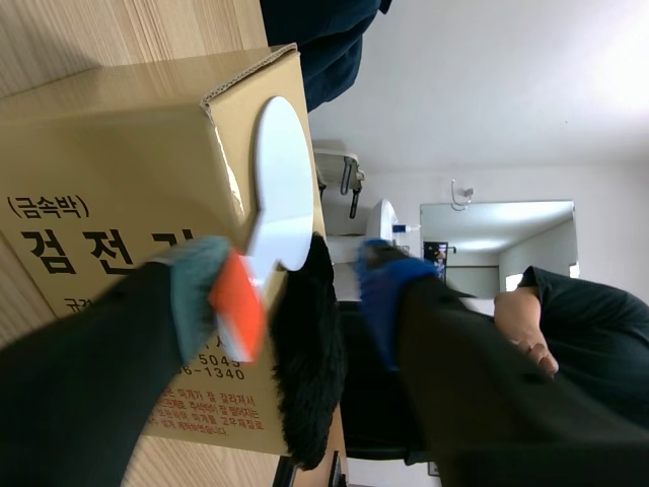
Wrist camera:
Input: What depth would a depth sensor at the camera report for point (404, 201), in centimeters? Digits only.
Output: 243.6
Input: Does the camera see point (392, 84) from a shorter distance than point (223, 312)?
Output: No
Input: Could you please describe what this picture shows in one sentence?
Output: A gripper with dark, blurry jaws is close to a cardboard box with Korean printing on a wood-grain surface, with a white flat object and a black fuzzy item against the box and a white-walled room in the background.
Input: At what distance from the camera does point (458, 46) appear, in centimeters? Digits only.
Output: 125.8
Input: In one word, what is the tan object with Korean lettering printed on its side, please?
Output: Box
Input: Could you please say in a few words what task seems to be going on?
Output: Handling a white flat object beside a box
